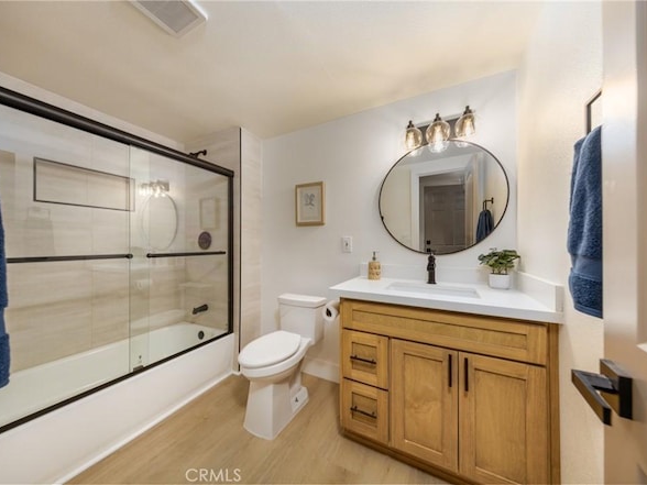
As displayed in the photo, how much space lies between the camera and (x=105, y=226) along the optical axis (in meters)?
1.92

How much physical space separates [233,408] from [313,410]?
1.79 ft

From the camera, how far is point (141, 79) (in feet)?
5.03

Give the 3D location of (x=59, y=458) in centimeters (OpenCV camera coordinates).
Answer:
(-124, 102, 114)

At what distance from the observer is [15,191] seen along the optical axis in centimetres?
152

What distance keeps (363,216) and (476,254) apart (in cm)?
81

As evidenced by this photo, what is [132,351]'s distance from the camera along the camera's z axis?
5.48 feet

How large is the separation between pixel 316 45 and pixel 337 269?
1.46m

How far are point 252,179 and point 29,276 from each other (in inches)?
64.5

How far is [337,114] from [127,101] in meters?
1.55

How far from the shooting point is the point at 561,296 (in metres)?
0.88

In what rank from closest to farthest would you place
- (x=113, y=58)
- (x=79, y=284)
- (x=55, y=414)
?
(x=55, y=414), (x=113, y=58), (x=79, y=284)

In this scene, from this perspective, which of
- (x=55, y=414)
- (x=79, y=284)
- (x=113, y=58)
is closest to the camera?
(x=55, y=414)

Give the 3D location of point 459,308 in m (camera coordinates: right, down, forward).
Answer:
(0.61, 0.29, 1.04)

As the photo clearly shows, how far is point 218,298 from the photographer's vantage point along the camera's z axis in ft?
7.17

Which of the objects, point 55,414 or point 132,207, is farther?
point 132,207

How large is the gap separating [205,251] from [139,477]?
1.51 meters

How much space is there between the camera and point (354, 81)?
60.8 inches

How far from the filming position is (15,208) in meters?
1.51

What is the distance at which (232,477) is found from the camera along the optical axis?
1158mm

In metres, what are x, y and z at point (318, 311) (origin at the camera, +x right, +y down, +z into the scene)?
(-0.03, 0.54, 1.83)

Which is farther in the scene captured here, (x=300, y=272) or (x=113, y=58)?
(x=300, y=272)
